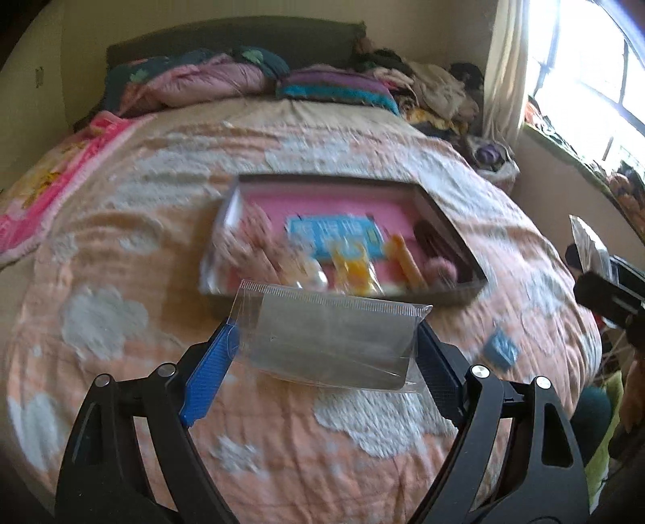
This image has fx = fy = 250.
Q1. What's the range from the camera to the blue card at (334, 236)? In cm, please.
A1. 31.1 centimetres

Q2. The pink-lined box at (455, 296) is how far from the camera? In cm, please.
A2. 23.9 centimetres

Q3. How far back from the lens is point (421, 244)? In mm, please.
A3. 319 millimetres

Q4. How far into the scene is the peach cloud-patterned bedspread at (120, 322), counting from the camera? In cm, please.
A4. 18.6 centimetres

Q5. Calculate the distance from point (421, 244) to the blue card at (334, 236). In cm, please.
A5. 12.1 centimetres

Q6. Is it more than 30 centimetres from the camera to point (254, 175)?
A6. yes

